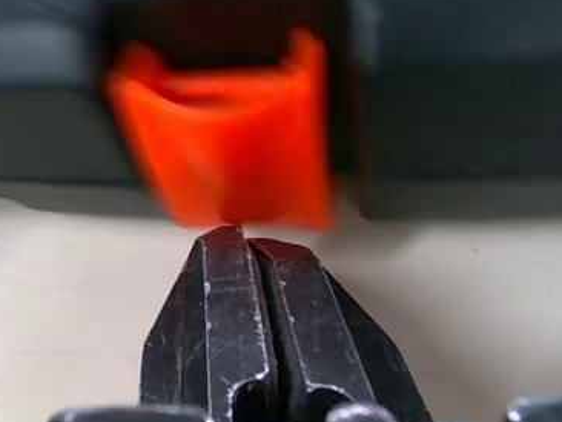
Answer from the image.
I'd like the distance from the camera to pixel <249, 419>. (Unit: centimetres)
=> 6.2 centimeters
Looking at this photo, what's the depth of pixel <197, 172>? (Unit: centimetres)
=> 8.1 centimeters
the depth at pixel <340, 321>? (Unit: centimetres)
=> 7.2 centimeters
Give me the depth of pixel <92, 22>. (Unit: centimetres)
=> 7.8 centimeters
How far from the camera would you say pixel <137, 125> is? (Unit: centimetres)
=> 8.1 centimeters
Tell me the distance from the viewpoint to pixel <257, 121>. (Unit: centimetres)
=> 7.5 centimeters
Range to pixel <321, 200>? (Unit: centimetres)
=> 9.0 centimeters
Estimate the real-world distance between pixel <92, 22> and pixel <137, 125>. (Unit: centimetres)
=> 1.4 centimeters
